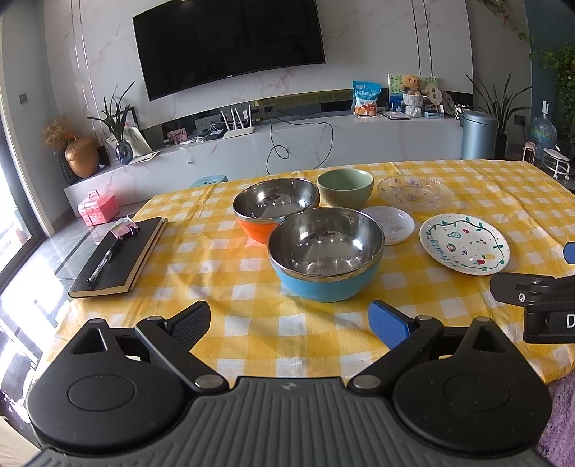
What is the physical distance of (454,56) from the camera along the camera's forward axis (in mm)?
1279

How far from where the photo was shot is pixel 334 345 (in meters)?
0.244

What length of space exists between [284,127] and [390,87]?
778mm

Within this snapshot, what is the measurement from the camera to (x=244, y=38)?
1.250 metres

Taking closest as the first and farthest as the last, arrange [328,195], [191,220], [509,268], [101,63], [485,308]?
[485,308] → [509,268] → [328,195] → [191,220] → [101,63]

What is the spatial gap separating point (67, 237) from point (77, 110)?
3.399 ft

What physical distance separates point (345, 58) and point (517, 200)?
1.465 m

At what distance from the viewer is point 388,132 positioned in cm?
144.2

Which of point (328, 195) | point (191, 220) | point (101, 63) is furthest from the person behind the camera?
point (101, 63)

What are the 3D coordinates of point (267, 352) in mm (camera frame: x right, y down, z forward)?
(-20, 111, 248)

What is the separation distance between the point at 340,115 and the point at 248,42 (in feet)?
2.452

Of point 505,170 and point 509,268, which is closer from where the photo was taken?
point 509,268

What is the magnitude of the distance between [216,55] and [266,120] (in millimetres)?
554

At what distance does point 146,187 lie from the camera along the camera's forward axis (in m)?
1.645

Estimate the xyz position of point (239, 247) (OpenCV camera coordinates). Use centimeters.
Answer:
(-7.4, 1.1, 40.1)

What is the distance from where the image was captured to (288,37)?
4.095 ft

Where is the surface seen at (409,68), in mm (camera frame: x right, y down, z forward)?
(807, -1142, 1388)

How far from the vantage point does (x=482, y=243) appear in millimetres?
312

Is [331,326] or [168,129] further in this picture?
[168,129]

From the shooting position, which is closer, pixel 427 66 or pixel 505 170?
pixel 505 170

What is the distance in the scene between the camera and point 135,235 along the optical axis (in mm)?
440

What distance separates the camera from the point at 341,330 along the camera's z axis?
0.257 meters

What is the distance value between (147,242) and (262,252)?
20.7cm
